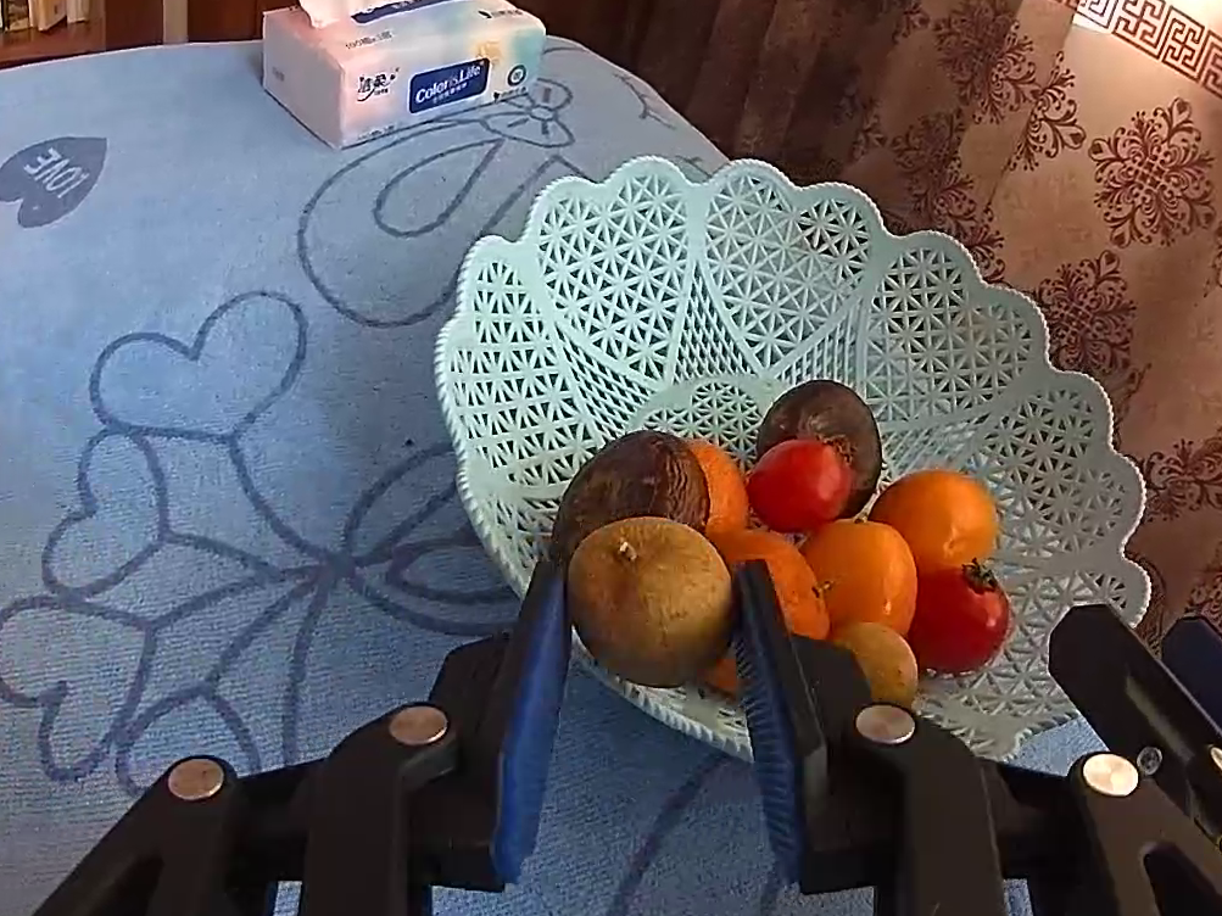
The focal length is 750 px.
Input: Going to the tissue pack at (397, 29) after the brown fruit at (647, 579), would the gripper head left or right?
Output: left
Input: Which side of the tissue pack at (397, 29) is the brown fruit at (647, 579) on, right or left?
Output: right
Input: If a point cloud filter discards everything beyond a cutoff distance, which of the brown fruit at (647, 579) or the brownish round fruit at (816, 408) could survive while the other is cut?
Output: the brown fruit
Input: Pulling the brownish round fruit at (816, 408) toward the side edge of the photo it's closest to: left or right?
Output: right
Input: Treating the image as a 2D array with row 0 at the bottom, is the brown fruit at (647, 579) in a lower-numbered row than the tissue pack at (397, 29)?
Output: yes
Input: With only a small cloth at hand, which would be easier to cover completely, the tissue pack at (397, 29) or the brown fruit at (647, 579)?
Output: the brown fruit
